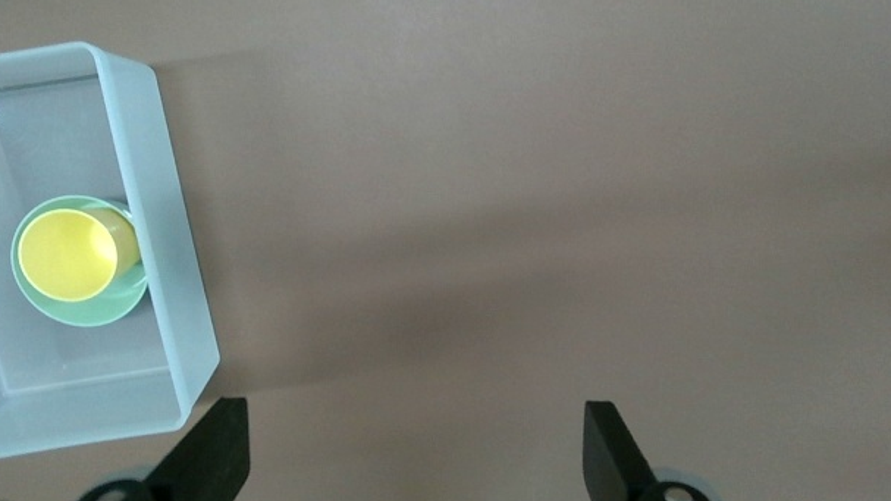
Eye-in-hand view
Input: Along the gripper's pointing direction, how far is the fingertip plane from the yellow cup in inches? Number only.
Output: 12
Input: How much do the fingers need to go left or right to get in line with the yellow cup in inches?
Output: left: 12
